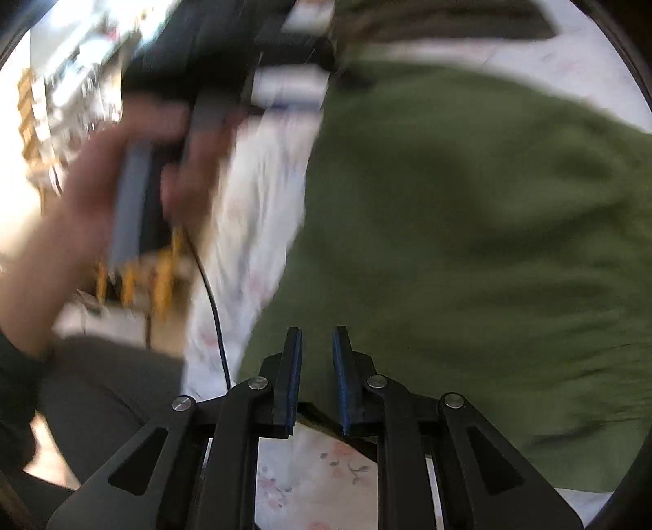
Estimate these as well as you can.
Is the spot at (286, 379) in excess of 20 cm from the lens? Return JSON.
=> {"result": false}
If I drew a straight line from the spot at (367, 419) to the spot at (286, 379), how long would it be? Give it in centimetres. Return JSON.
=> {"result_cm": 3.3}
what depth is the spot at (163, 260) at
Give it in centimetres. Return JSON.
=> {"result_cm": 136.9}
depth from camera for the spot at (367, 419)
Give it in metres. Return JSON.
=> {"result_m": 0.065}
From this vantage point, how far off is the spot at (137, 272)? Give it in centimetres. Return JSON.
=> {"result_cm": 142.1}
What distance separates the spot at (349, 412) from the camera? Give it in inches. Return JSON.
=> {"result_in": 2.7}
